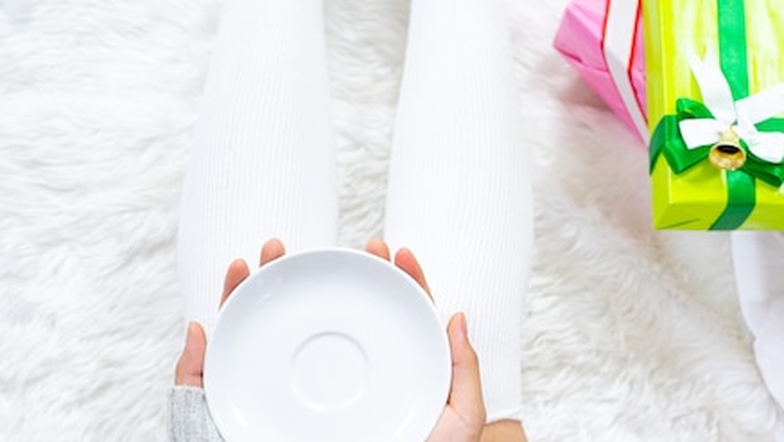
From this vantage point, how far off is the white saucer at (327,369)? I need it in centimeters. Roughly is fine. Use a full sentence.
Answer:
The white saucer at (327,369) appears at a camera distance of 90 centimeters.
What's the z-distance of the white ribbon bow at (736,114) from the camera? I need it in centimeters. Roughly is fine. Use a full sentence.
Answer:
From the lens, the white ribbon bow at (736,114) is about 97 centimeters away.
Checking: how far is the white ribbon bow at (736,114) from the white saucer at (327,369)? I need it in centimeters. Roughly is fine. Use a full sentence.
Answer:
The white ribbon bow at (736,114) and the white saucer at (327,369) sit about 30 centimeters from each other.
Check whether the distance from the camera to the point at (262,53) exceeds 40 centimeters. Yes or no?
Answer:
Yes
